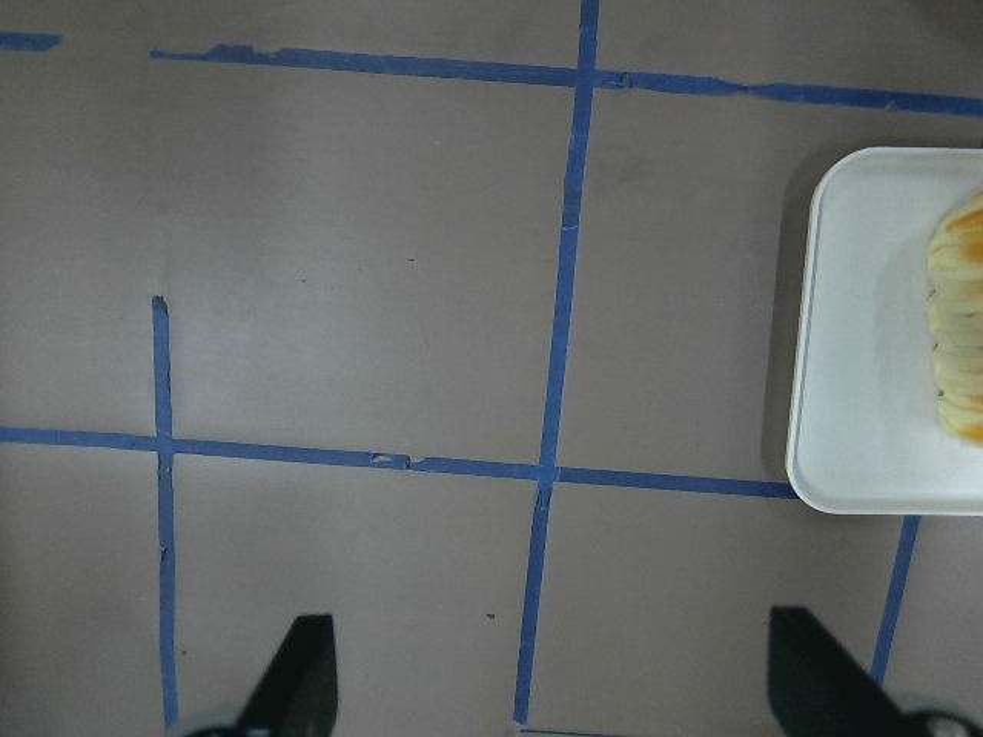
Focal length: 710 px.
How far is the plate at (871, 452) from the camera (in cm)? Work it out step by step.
Physical span ≈ 22.3 cm
Edge pixels: (884, 148), (884, 513)
Apparent span = 513 − 148 = 365 px
Distance from the camera = focal length × physical span / apparent span = 710 × 22.3 / 365 = 43.4 cm
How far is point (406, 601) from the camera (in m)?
0.475
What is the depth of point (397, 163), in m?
0.417
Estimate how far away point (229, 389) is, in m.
0.447
